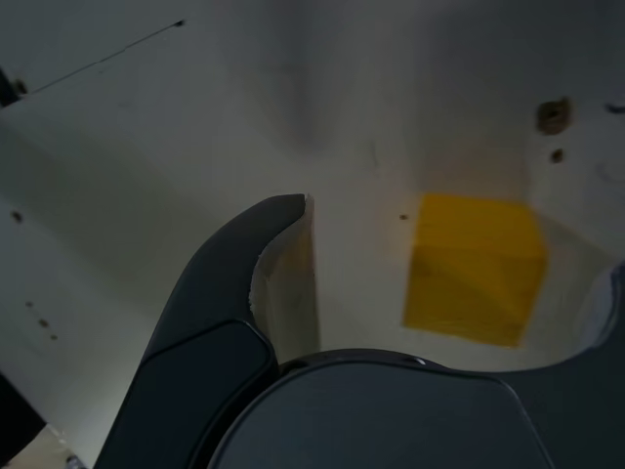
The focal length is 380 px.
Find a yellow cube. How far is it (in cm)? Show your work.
Pixel: (475, 267)
Endpoints: (411, 259), (543, 279)
Span in pixels = √((543 - 411)² + (279 - 259)²) = 134 px
Actual span ≈ 3.8 cm
Distance = focal length · actual span / span in pixels = 380 · 3.8 / 134 = 10.8 cm
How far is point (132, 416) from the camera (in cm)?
6.1
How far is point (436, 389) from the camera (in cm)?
5.7
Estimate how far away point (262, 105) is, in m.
0.162
